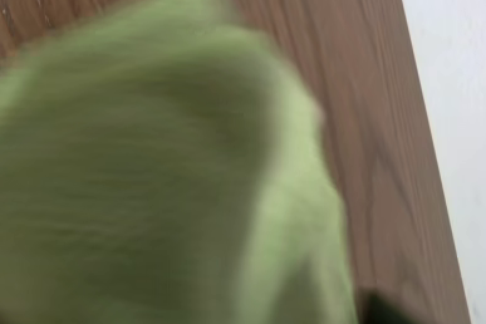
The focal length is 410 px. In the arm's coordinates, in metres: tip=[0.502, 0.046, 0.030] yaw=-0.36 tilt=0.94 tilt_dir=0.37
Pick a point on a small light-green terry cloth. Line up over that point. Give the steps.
Small light-green terry cloth: pixel (117, 210)
Where the gripper would land: (121, 283)
Error right in the picture ≈ -0.013 m
Error up in the picture ≈ 0.022 m
Picture right, in the arm's axes = (cos(yaw), sin(yaw)) = (cos(-0.36), sin(-0.36)) = (0.936, -0.352)
Picture up, in the arm's axes = (-sin(yaw), cos(yaw)) = (0.352, 0.936)
Move = error right × picture right + error up × picture up = -0.013 × (0.936, -0.352) + 0.022 × (0.352, 0.936) = (-0.004, 0.025) m
New position = tip + move = (0.502, 0.046) + (-0.004, 0.025) = (0.498, 0.071) m
Distance to move = √((-0.004)² + 0.025²) = 0.025 m
Lined up to begin with (within 0.02 m)? 0.025 ≥ 0.02, so no
